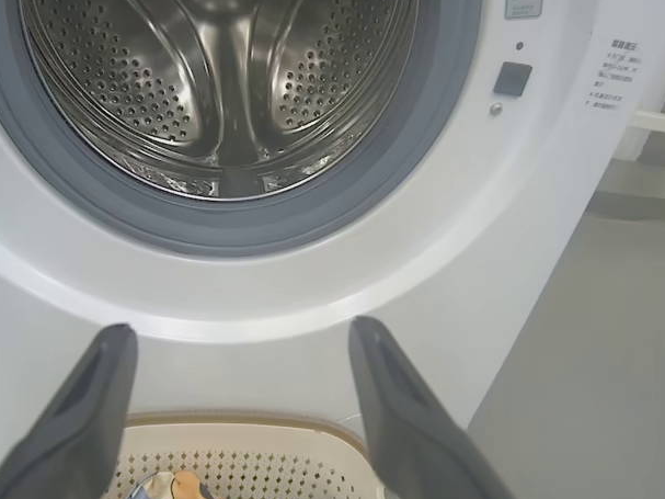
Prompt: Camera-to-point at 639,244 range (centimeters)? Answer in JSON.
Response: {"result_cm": 129.3}

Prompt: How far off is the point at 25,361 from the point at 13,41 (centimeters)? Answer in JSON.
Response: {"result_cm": 26.4}

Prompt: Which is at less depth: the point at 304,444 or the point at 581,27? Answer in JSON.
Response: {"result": "point at 581,27"}

